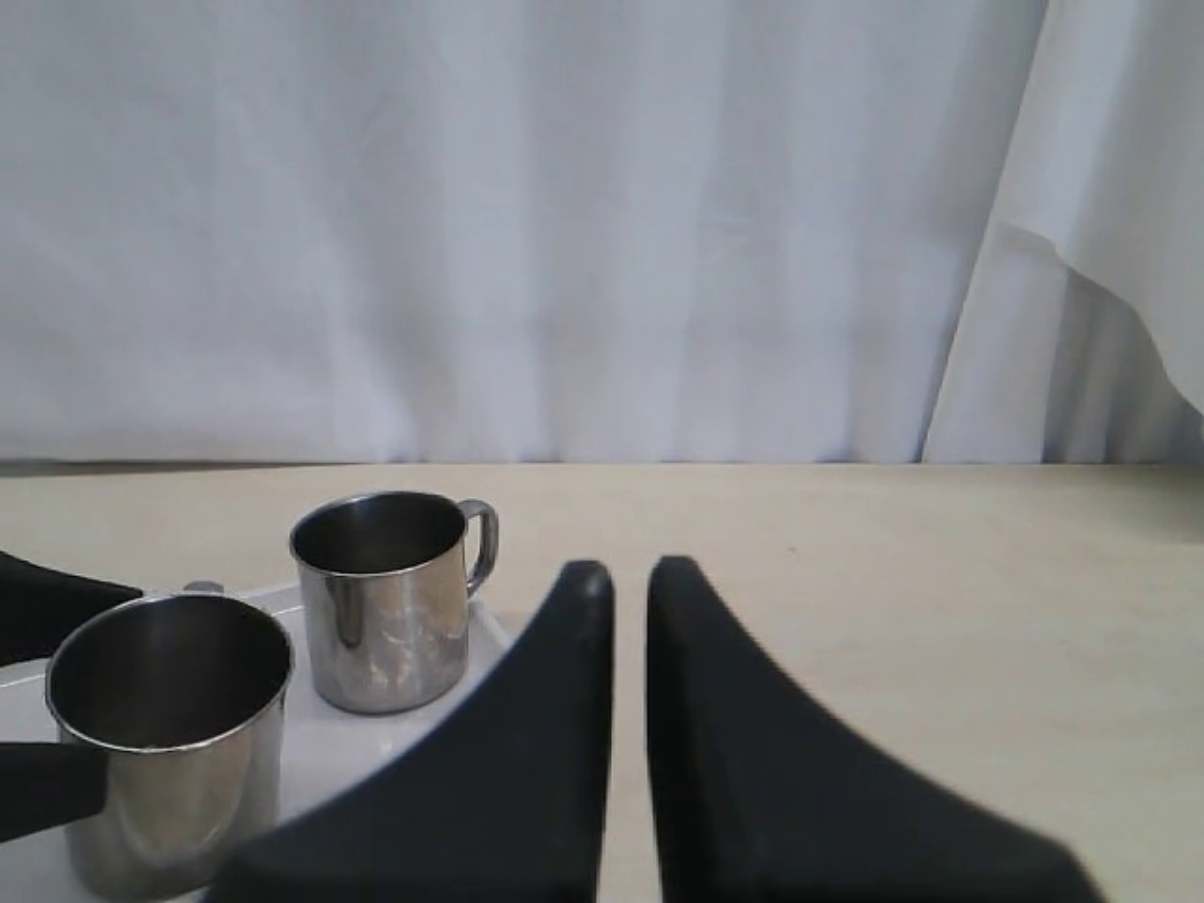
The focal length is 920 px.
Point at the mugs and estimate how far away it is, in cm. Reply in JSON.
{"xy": [386, 602], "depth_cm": 41.8}
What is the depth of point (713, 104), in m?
0.626
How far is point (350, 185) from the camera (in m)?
0.629
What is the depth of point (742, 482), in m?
0.711
